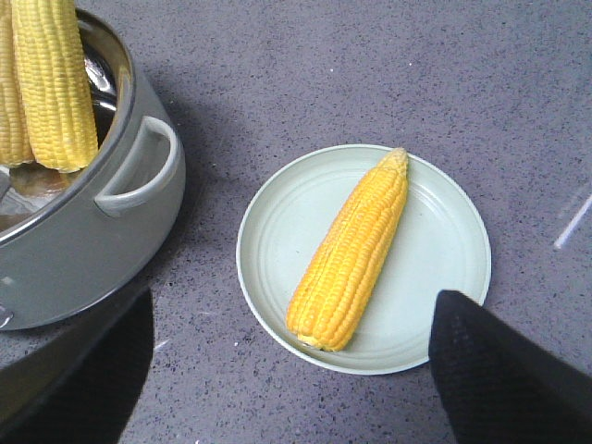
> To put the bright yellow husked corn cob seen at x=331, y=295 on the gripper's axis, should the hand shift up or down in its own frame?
Move the gripper down.
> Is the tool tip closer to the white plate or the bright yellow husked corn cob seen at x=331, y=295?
The nearer one: the bright yellow husked corn cob.
